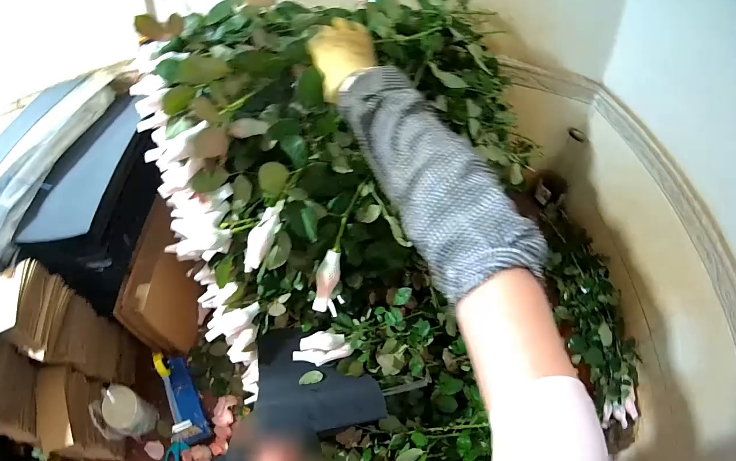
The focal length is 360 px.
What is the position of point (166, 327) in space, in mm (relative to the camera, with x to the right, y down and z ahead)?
(-426, 200, 648)

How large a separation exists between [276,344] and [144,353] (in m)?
0.418

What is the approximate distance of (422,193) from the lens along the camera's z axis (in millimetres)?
337

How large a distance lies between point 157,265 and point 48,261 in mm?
237

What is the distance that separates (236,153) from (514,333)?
0.444 metres

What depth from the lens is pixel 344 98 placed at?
0.398 meters

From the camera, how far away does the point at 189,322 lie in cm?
71.8

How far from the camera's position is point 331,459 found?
532 mm

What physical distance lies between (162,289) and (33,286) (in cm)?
27.9

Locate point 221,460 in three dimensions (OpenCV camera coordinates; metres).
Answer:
(-0.277, 0.456, 0.551)

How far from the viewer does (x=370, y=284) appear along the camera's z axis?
73.2 cm

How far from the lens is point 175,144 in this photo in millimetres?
426

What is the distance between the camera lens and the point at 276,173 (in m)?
0.453

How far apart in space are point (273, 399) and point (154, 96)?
1.853ft

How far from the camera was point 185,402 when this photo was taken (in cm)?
61.6

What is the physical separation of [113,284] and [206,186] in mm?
341

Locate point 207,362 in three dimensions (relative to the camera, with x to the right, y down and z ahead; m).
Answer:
(-0.370, 0.304, 0.723)

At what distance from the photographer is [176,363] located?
0.675 metres
